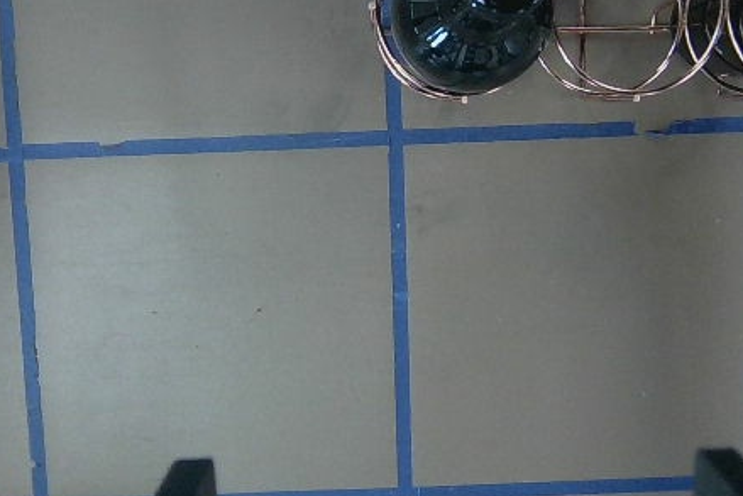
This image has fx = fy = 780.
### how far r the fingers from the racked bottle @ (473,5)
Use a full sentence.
The racked bottle @ (473,5) sits 14.6 centimetres from the gripper's fingertips.

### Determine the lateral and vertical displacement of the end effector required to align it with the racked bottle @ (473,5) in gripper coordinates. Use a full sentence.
In the gripper's frame, pointing the fingers straight at the racked bottle @ (473,5) calls for a shift of 1.4 centimetres right and 10.6 centimetres up.

